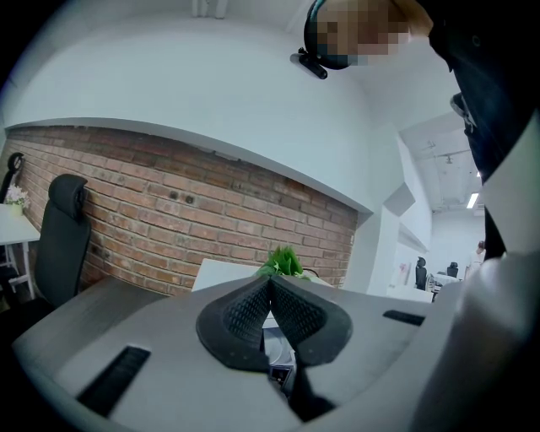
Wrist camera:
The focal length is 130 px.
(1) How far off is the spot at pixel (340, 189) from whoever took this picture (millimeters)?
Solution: That's 608mm.
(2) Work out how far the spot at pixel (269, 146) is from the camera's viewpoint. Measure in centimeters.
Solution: It's about 46.9cm away.
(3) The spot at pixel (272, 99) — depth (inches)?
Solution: About 18.9in from the camera.
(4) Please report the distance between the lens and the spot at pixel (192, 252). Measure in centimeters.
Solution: 47.8cm from the camera.
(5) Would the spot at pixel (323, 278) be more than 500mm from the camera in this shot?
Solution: Yes.
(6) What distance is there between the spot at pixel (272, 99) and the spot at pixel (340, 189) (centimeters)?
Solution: Roughly 55.8cm.
